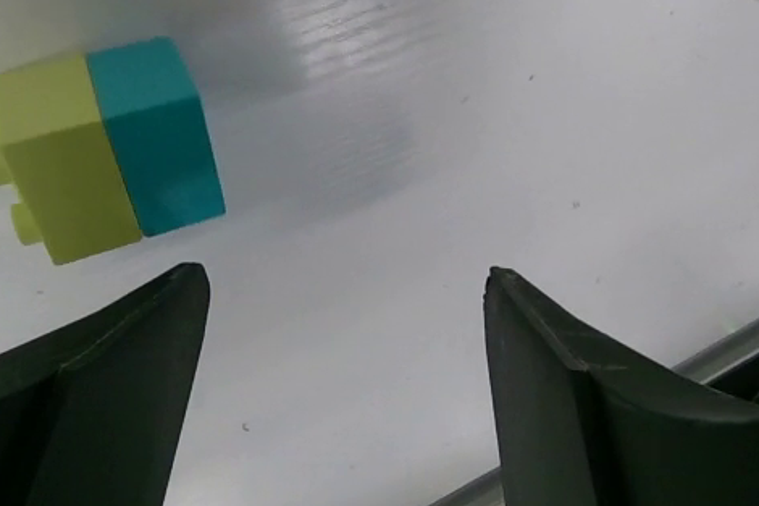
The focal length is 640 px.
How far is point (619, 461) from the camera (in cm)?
6.5
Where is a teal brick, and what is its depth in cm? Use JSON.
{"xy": [150, 105], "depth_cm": 12.3}
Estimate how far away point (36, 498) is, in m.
0.076
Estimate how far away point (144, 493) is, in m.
0.111
